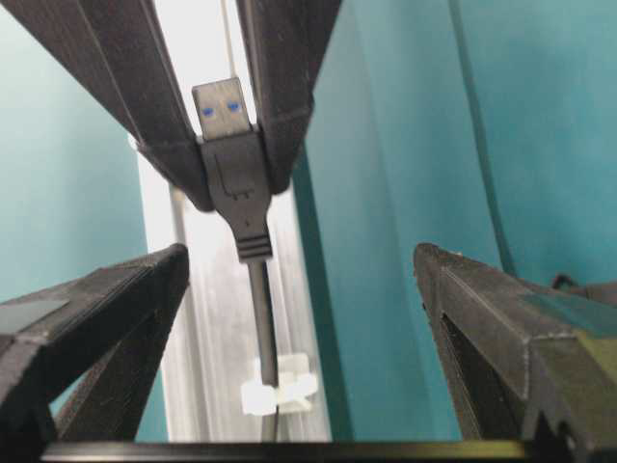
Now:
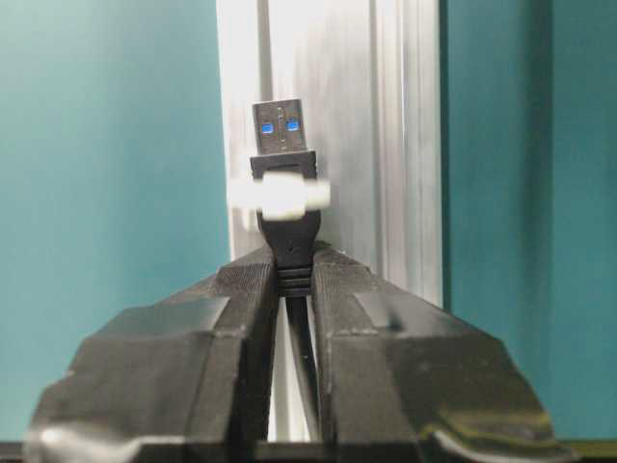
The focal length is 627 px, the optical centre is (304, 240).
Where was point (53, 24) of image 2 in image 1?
[26, 67]
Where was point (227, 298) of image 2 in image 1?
on the gripper
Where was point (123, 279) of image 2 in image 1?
[76, 229]
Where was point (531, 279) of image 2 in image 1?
[378, 198]
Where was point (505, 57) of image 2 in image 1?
[333, 54]
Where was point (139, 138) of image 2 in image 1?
[85, 131]
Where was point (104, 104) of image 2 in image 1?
[61, 112]
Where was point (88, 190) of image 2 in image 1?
[49, 169]
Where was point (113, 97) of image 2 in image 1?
[67, 107]
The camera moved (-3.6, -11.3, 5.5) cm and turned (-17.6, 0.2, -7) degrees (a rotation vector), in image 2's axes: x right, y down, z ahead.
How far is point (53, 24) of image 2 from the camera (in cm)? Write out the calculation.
Same point in image 1: (26, 67)
Lens distortion: small
Without the rotation = (26, 67) rotated by (17.6, -0.2, 7) degrees = (19, -209)
Disparity in y = -209 - 24 = -233 px
Pixels from centre = -209 - 240 = -449 px
Depth = (focal length · move down - pixels from centre · move ahead) / disparity = (627 · (-11.3) - (-449) · 5.5) / (-233) = (-7085.1 - (-2469.5)) / (-233) = -4615.6 / (-233) = 19.8 cm
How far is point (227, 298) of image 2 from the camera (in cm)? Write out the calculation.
Same point in image 1: it moves with the camera, so can't triangulate
Depth ≈ 10.1 cm
